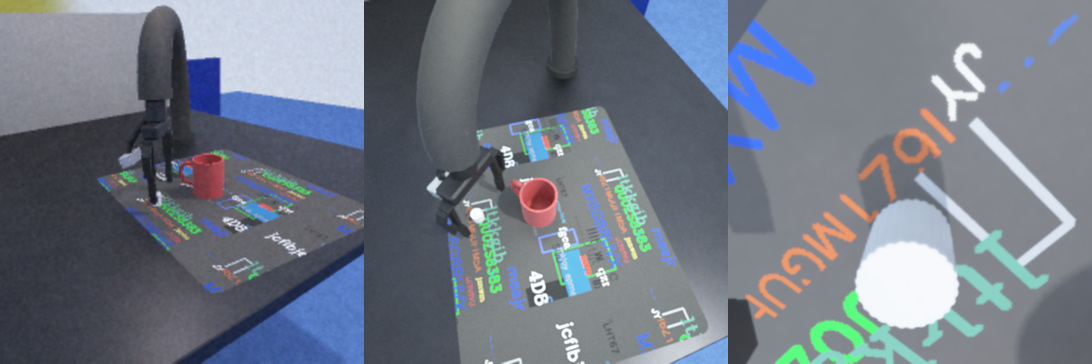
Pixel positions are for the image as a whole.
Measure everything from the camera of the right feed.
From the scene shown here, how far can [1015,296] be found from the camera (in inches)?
4.07

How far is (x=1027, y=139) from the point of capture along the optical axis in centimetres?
8.8

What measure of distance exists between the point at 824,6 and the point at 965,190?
0.185ft

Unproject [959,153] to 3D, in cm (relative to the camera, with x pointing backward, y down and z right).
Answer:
(-9.0, -0.7, 1.3)

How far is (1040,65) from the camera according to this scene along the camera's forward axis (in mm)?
82

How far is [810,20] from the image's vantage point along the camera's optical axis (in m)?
0.08

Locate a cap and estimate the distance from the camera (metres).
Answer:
[908,266], 0.073 metres

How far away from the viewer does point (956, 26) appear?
8.0cm

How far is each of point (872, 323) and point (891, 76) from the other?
7.6 cm

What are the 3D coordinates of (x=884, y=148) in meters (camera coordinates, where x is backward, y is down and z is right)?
(-0.090, -0.009, -0.006)

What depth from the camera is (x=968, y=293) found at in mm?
104

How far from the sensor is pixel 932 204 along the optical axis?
0.310 ft

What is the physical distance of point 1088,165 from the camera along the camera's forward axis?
89 millimetres
